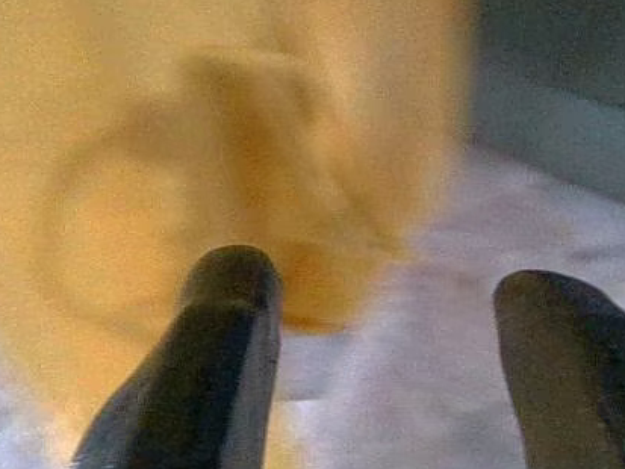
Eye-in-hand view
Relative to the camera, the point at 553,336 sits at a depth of 8 cm.
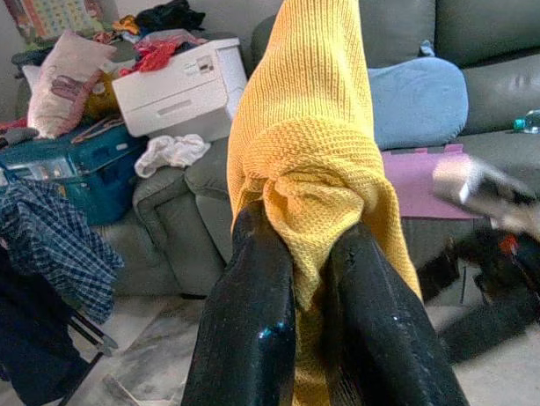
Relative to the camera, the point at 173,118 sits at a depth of 112 cm.
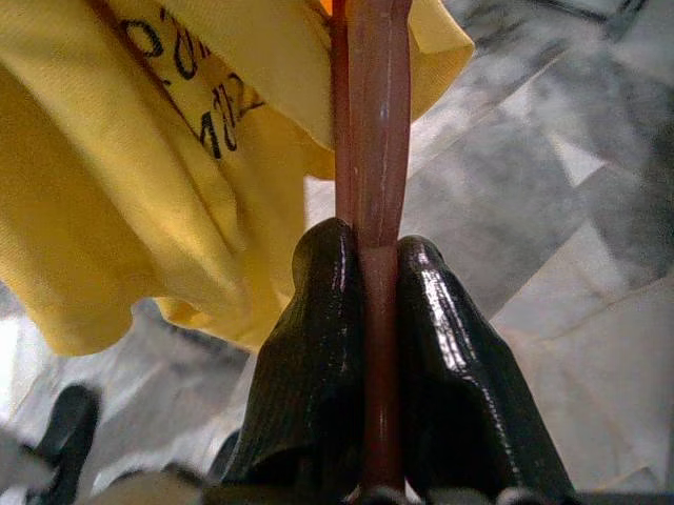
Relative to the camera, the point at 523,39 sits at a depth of 101 cm.
